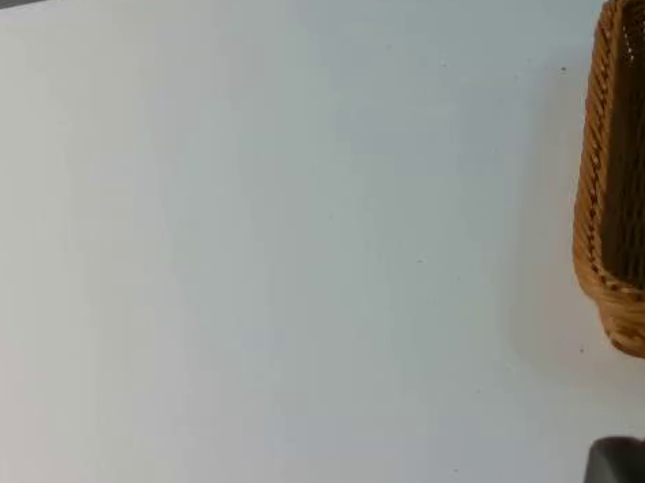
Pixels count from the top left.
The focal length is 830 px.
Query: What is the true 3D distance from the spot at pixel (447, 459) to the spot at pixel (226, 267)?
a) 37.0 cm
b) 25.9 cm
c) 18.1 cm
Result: c)
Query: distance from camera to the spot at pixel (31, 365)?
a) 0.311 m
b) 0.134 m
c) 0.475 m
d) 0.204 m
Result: c)
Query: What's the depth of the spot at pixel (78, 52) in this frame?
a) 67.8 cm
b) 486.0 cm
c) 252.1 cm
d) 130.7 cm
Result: a)
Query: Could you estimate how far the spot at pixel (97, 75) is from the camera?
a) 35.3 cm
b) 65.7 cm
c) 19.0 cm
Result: b)
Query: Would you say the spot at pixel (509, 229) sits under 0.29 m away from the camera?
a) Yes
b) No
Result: b)
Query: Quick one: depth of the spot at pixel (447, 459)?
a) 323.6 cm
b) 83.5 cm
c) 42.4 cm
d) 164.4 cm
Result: c)
